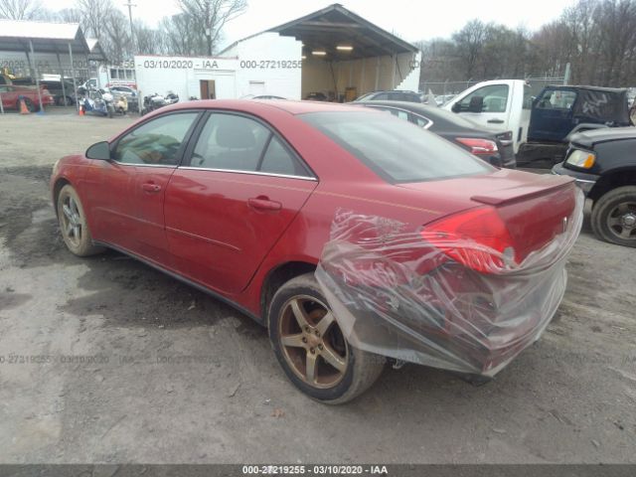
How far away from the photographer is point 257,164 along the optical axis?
9.28ft

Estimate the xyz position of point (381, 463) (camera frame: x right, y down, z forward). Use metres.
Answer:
(0.29, 1.04, 2.15)

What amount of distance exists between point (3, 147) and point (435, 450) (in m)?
13.5

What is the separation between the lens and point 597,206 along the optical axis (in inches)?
210

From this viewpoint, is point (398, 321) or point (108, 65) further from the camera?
point (108, 65)

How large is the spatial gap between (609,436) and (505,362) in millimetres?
831

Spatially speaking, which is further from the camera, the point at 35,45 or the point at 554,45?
the point at 554,45

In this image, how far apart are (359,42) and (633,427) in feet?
95.2

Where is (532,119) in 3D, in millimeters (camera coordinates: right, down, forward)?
(4557, -2527, 9945)

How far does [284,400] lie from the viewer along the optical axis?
2572 millimetres

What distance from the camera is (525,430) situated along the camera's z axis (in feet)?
7.78

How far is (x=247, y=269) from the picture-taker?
9.16 feet

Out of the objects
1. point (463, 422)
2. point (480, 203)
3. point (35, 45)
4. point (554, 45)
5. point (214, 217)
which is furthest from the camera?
point (554, 45)

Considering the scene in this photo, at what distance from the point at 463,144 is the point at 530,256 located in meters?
4.19

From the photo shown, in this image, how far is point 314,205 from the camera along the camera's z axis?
7.91 feet

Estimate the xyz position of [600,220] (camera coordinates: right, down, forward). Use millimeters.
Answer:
(3209, -209, 5305)

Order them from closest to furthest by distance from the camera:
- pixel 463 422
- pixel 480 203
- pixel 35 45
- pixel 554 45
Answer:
1. pixel 480 203
2. pixel 463 422
3. pixel 35 45
4. pixel 554 45

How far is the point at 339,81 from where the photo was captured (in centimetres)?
3622

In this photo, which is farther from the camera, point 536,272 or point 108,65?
point 108,65

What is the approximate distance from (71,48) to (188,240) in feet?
103

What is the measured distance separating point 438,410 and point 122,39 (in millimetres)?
72362

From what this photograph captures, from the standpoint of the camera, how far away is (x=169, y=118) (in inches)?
140

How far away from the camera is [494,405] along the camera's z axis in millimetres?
2564
